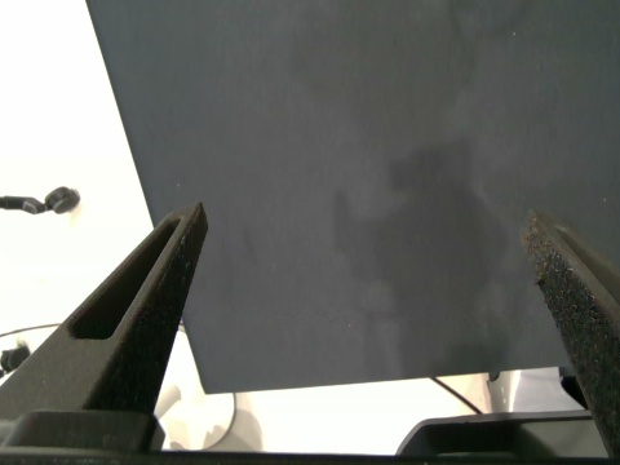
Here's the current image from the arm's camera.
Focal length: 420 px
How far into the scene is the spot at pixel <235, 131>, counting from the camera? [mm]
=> 352 mm.
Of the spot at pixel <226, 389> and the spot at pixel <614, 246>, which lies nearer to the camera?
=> The spot at pixel <614, 246>.
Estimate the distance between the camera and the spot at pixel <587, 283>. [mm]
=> 90 mm.
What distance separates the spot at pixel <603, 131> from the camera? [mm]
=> 280 mm.
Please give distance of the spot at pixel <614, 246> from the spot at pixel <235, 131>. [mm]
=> 304 mm.
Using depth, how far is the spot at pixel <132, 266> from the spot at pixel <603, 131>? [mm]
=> 317 mm.
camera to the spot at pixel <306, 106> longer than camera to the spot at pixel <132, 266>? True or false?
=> True.
